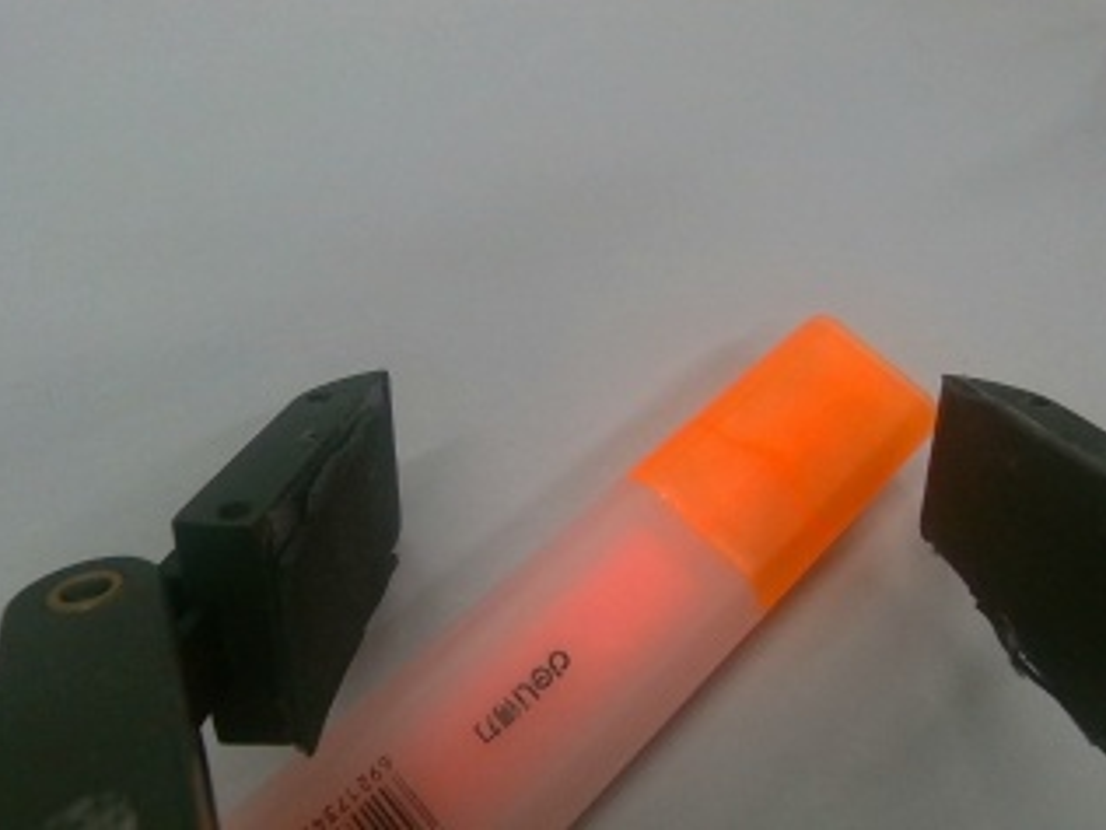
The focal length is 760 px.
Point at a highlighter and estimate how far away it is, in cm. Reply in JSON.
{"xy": [498, 733], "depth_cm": 7.9}
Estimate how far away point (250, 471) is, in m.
0.070
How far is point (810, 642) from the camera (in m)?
0.102
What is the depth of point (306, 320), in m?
0.121
